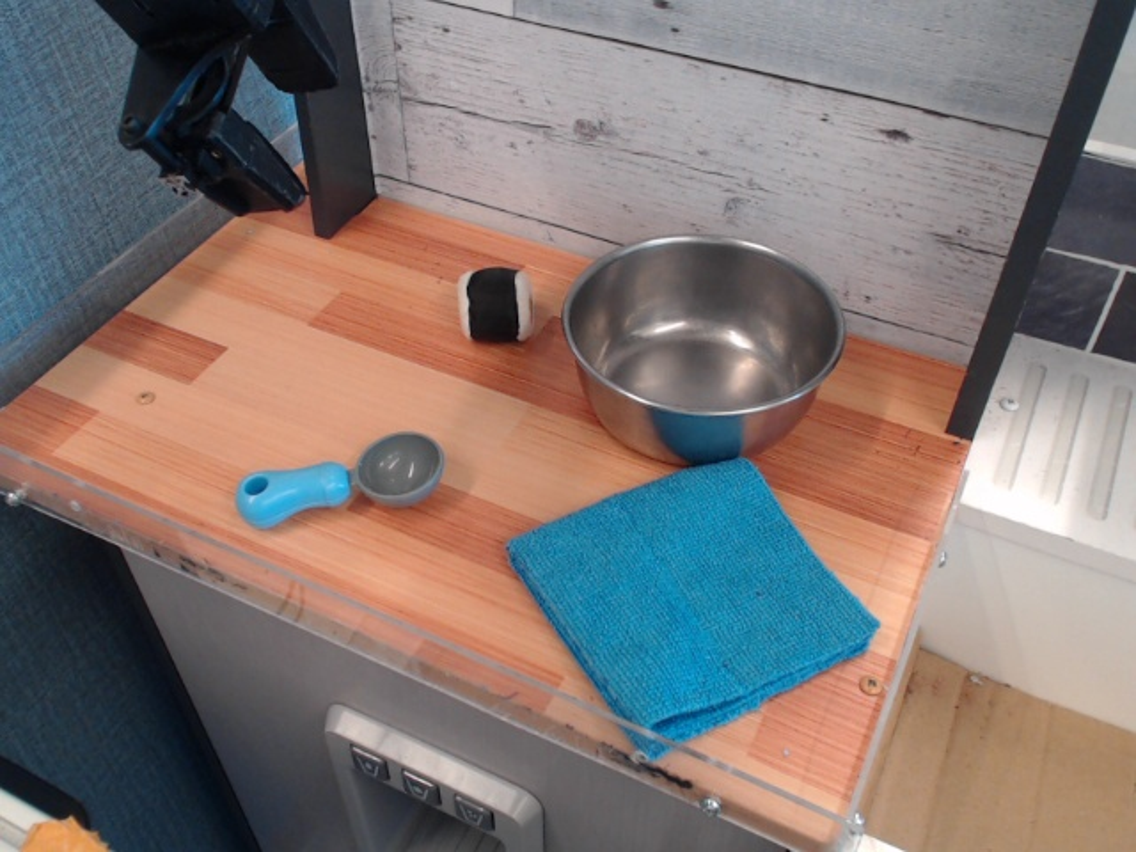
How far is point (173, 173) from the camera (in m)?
0.33
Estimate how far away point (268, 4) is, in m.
0.32
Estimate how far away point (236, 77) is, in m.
0.35
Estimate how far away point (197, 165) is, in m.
0.33
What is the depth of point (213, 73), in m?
0.34
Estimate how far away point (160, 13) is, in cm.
31.7
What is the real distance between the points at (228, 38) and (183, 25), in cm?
1.4
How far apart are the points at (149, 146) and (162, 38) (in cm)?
3.5
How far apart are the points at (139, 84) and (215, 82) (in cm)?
2.5
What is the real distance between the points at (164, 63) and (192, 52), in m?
0.01
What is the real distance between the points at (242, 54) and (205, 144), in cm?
4.3
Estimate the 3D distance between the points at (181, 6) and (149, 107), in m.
0.03
